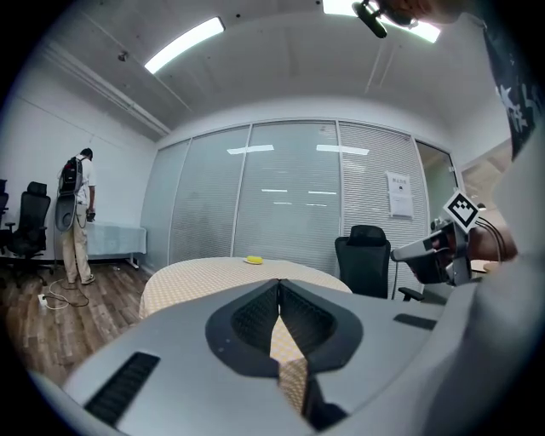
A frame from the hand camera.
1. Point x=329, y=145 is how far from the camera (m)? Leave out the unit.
1.27
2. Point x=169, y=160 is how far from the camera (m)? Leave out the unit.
1.77
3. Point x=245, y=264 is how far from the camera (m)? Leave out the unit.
0.91
